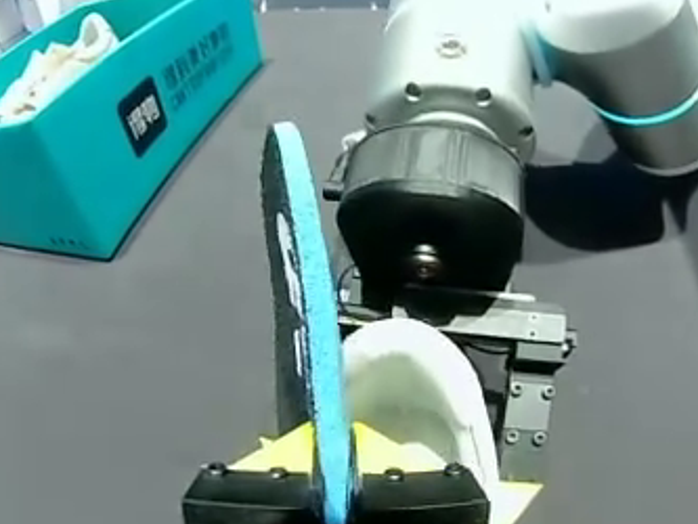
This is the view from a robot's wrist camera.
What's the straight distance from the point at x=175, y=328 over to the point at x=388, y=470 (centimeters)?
Approximately 23.1 centimeters.
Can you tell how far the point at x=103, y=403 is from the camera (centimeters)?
Approximately 24.6 centimeters.
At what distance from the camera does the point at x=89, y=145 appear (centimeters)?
Approximately 28.6 centimeters.
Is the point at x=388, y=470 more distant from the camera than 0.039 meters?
Yep.
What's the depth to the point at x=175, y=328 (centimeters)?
Approximately 28.4 centimeters.
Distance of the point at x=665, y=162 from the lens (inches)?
Approximately 9.6 inches.
